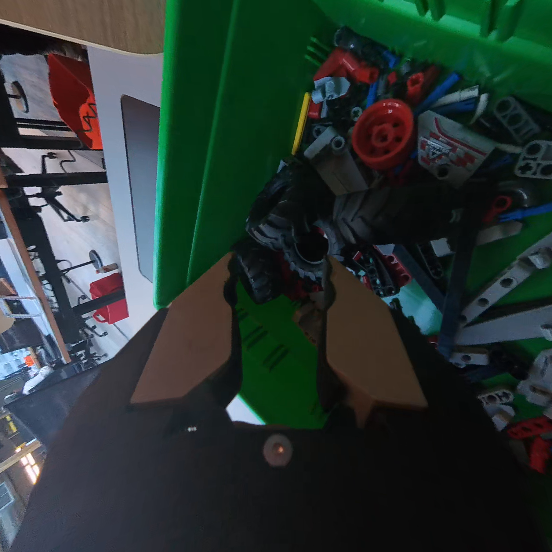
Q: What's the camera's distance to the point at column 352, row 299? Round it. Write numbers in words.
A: Four inches
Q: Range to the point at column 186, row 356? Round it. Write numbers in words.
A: Three inches
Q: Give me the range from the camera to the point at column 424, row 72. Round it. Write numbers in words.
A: Five inches
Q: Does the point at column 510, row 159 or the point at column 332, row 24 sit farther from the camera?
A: The point at column 332, row 24
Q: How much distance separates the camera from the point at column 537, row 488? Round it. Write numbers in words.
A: Six inches
